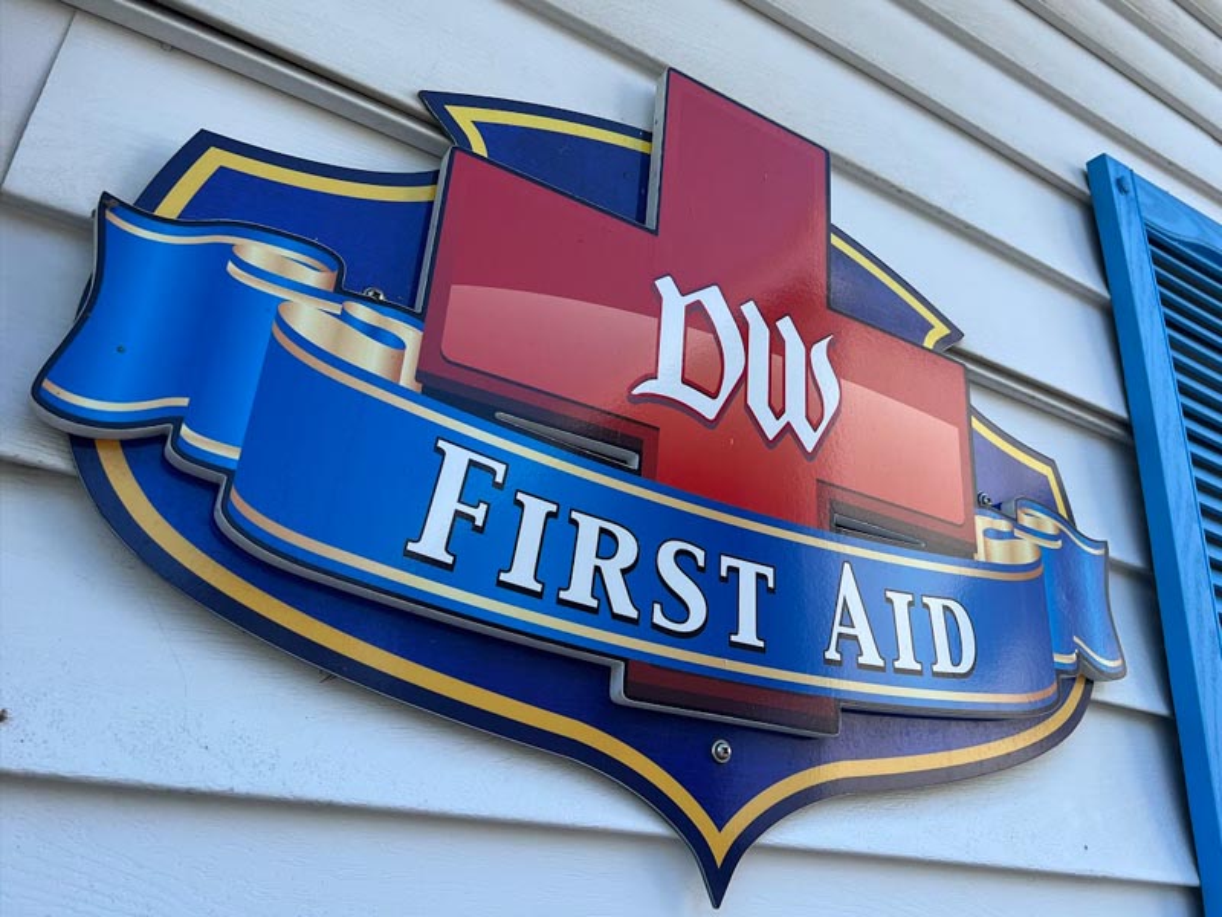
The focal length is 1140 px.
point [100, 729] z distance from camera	63.3 cm
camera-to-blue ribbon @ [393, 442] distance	72.7 cm
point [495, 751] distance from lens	72.7 cm
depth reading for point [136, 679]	65.0 cm
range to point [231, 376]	70.0 cm
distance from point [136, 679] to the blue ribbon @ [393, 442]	20.5 cm
